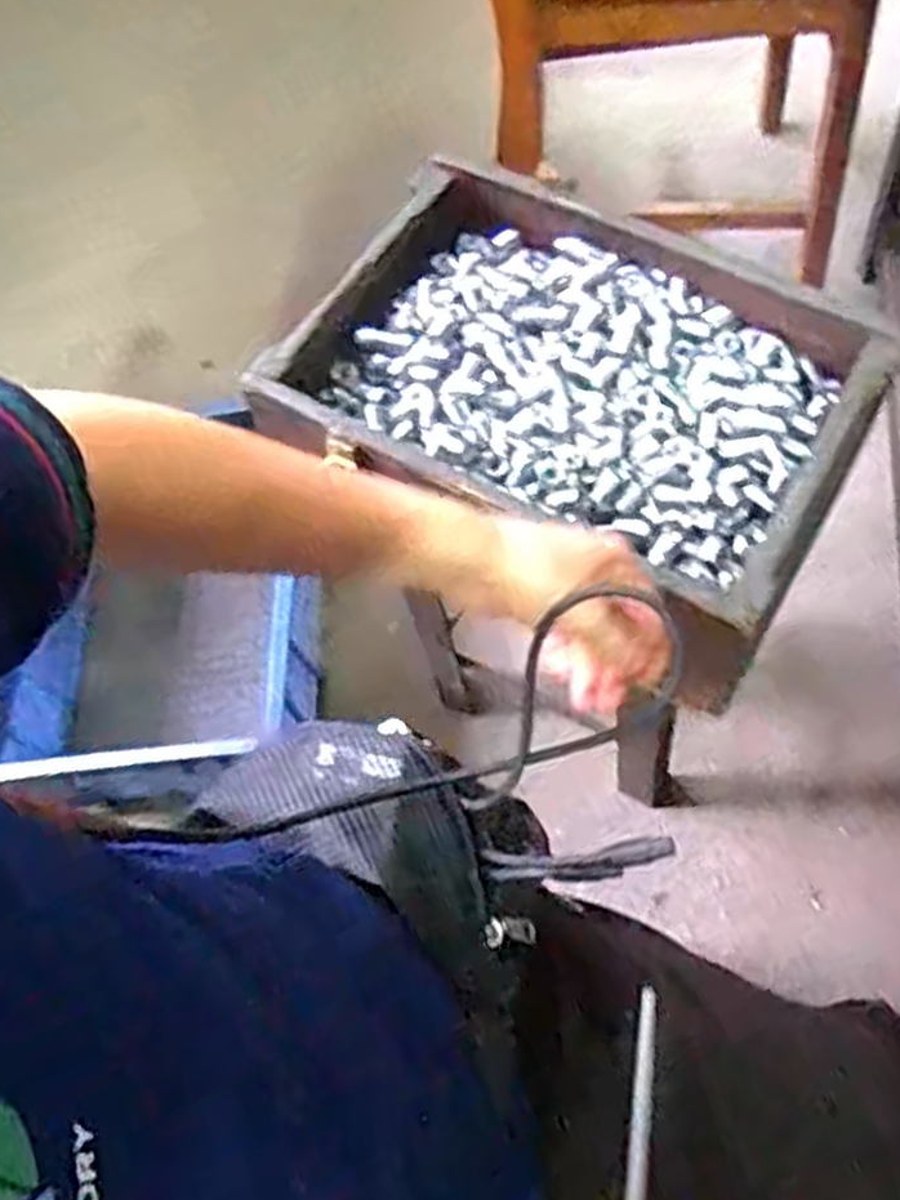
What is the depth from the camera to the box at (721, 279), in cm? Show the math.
Edges: (254, 360), (792, 586)
Actual size parallel to the image plane: about 39.3 cm
Apparent size = sqrt((792 - 254)^2 + (586 - 360)^2) = 584 px
Focal length: about 1010 px
Distance = focal length * actual size / apparent size = 1010 * 39.3 / 584 = 68.0 cm
